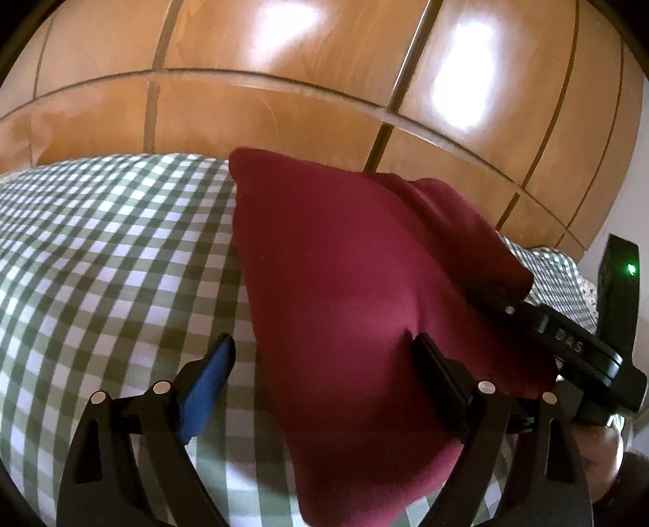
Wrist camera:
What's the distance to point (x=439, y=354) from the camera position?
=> 9.3cm
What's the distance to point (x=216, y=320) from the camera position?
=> 13.4cm
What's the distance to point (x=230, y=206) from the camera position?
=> 22.4cm
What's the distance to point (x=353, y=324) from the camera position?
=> 10.1cm
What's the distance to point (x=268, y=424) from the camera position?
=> 10.0cm
